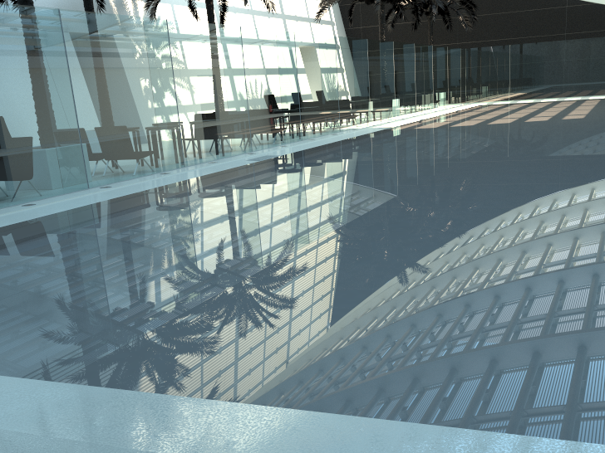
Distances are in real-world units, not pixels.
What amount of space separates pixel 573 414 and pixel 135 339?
8.23ft

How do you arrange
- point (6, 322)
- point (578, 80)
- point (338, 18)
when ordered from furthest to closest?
point (338, 18), point (578, 80), point (6, 322)

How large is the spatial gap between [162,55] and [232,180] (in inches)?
127

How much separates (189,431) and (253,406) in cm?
34

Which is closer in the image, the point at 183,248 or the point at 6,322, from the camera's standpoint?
the point at 6,322

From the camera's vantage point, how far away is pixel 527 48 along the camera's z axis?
3676cm

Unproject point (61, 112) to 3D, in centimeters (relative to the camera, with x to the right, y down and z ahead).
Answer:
(-362, -168, 1134)

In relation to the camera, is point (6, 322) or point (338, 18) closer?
point (6, 322)

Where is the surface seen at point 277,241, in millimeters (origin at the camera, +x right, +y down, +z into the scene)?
(-229, 142, 6850)

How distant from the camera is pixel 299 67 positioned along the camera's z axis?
19324 millimetres

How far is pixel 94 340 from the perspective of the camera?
169 inches

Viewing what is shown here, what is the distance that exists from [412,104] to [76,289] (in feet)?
81.7

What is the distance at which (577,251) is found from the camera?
220 inches

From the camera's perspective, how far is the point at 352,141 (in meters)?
18.7

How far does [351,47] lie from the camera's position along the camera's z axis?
22.8 meters

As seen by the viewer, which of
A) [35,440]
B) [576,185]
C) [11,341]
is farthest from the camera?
[576,185]

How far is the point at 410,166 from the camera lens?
12246 mm

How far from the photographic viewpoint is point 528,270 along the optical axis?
16.9ft

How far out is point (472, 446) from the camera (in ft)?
8.66

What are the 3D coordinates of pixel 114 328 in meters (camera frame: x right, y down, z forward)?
(-1.17, 0.63, 4.50)

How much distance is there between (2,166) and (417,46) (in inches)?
869

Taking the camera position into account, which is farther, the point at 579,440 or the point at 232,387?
the point at 232,387

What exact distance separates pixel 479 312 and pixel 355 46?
777 inches
